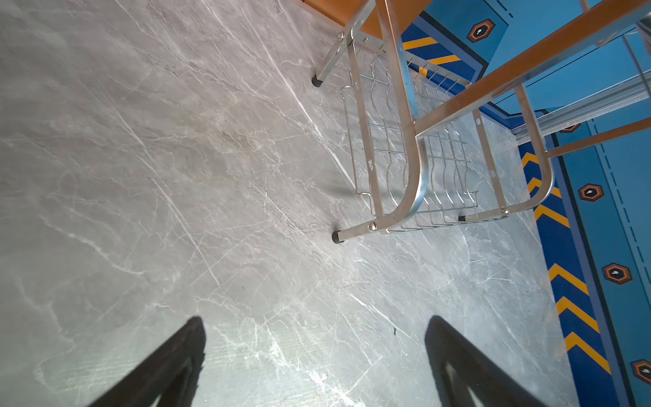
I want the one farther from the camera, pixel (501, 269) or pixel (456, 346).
pixel (501, 269)
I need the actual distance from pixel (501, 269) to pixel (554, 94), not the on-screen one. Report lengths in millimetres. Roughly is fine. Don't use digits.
four hundred ninety-five millimetres
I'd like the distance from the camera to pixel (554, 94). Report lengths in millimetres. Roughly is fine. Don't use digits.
six hundred twenty-five millimetres
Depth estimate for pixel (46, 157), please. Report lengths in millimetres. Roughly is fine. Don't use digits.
one hundred ninety-one millimetres
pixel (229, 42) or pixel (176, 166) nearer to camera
pixel (176, 166)
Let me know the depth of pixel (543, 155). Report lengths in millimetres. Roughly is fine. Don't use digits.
three hundred fifty-three millimetres
